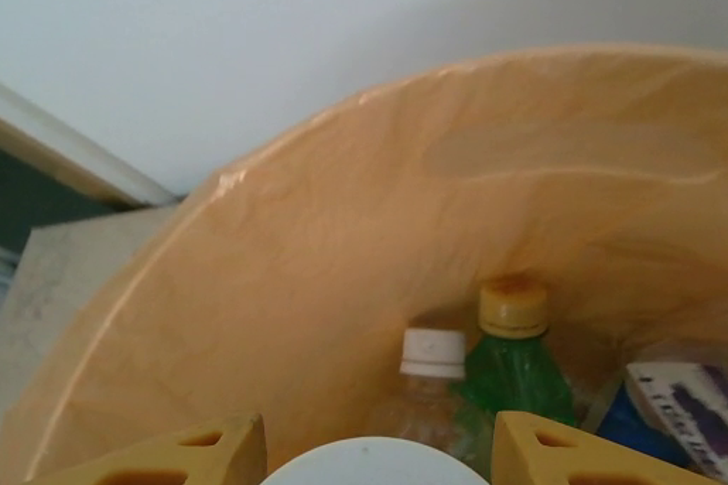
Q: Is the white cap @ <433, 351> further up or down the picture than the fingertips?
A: Up
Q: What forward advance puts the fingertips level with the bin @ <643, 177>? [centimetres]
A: 9 cm
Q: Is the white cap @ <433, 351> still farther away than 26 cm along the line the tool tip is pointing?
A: Nope
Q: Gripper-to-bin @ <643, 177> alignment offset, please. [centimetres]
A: Right by 8 cm / up by 1 cm
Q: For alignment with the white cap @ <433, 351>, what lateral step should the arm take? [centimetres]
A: Right by 2 cm
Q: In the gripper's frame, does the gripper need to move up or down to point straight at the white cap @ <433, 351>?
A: Down
